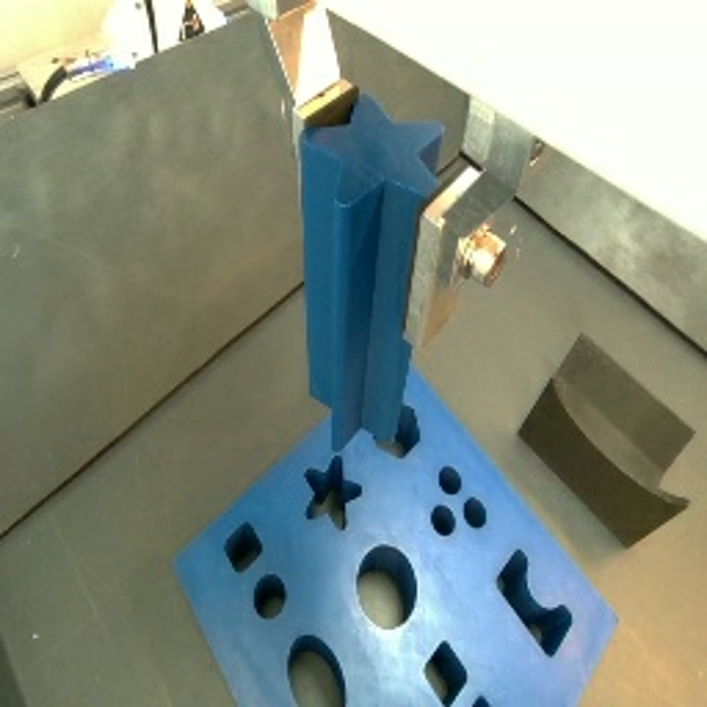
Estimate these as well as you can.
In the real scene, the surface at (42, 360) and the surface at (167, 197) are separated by 15.0 centimeters, point to point.
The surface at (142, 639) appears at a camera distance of 32.7 centimeters.
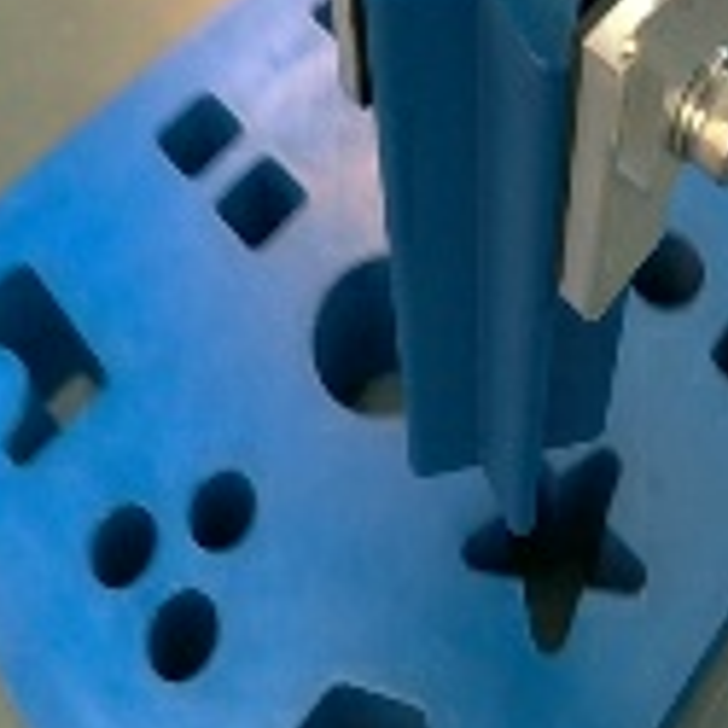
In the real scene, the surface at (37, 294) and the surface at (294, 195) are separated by 8.5 centimeters, point to point.
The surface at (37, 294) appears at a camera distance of 29.8 centimeters.
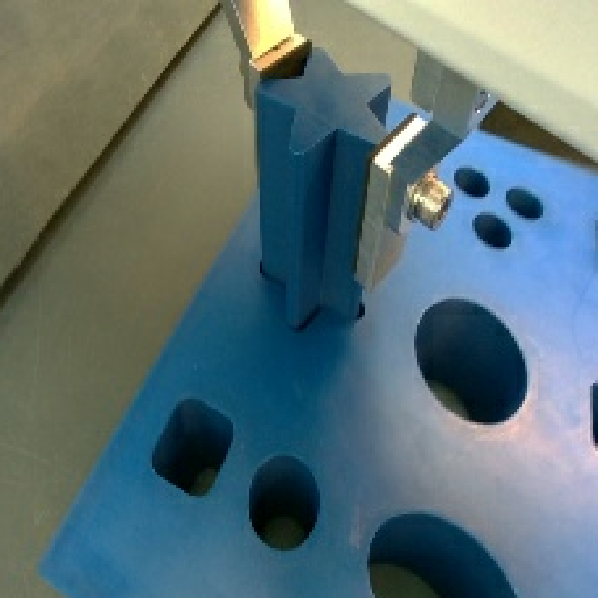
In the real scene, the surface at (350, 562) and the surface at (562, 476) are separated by 8.5 centimeters, point to point.
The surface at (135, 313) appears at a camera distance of 22.7 centimeters.
